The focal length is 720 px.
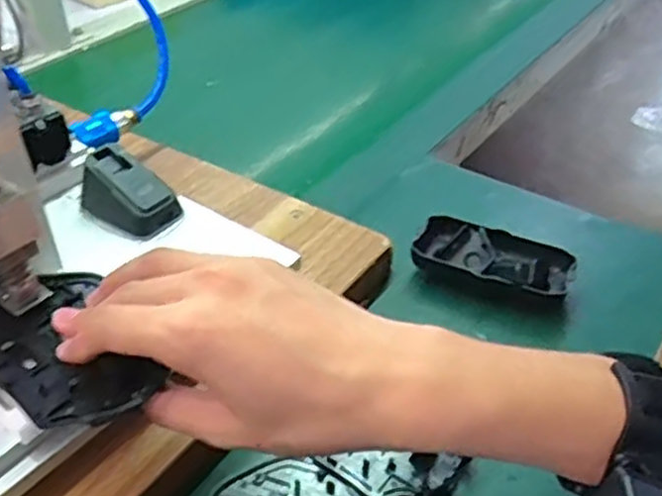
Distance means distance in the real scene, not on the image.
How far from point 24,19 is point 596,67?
0.88 metres

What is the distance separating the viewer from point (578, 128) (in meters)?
1.22

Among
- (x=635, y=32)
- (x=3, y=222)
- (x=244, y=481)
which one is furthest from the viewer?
(x=635, y=32)

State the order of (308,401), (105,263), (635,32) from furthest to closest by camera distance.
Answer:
(635,32) > (105,263) > (308,401)

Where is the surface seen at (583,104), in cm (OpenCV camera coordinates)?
(41.9, -23.9, 119.1)

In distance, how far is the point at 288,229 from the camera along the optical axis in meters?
0.53

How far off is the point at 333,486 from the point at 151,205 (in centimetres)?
21.5

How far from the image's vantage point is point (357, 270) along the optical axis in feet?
1.61

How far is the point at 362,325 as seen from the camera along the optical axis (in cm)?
31.1

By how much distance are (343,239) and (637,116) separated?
0.86 metres

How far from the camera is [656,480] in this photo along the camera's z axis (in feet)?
0.95

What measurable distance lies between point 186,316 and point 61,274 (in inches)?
5.30

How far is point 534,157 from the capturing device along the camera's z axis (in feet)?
4.33

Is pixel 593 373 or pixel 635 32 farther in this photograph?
pixel 635 32

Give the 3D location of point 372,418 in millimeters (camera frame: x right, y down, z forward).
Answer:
(17, 68, 290)

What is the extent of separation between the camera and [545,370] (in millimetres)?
312

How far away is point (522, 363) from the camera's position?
311mm

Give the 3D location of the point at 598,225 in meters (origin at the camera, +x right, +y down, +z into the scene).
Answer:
(0.211, -0.018, 0.568)

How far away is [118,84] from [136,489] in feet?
2.00

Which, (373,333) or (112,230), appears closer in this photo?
(373,333)

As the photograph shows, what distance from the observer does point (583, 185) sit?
1.31 metres

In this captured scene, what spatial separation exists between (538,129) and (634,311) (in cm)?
79.1

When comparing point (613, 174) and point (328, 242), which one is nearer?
point (328, 242)
